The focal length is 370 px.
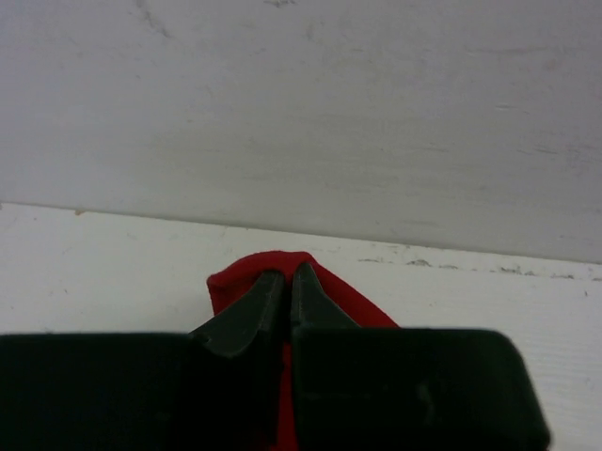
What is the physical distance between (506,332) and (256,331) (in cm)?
26.0

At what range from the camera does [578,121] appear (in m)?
0.190

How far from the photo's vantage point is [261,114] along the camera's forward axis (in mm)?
221

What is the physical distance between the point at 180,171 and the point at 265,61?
0.126 m

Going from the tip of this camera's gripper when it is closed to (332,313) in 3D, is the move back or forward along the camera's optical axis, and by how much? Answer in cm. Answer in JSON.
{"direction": "back", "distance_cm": 5.8}

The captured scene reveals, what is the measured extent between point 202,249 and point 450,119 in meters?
0.230

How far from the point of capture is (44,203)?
1.191 feet

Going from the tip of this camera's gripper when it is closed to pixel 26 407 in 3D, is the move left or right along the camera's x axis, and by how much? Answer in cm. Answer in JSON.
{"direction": "left", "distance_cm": 1.7}

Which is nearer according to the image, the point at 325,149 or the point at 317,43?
the point at 317,43

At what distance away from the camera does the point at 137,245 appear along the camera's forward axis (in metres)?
0.340

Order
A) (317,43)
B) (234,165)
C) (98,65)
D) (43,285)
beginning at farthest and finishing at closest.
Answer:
(43,285), (234,165), (98,65), (317,43)

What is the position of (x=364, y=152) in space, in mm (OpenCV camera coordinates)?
(39, -50, 234)

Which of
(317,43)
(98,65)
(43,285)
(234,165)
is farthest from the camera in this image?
(43,285)

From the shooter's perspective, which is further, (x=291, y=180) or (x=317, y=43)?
(x=291, y=180)

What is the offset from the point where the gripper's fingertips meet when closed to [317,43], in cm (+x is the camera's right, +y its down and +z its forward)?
(1.3, -10.7, 2.8)

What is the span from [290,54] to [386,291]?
19.4cm

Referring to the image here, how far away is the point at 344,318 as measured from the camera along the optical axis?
89 mm

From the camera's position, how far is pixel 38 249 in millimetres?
347

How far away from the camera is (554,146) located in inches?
8.08

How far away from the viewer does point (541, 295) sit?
0.944 feet

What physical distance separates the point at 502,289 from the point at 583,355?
6.8 centimetres

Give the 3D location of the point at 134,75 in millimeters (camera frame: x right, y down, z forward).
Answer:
(-98, -90, 211)

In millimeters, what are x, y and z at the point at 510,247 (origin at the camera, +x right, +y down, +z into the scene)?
(168, 14, 297)

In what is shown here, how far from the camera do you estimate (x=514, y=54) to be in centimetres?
16.6

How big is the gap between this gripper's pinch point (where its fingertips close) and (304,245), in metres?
0.177

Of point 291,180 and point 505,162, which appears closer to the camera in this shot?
point 505,162

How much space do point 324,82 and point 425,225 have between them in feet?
0.490
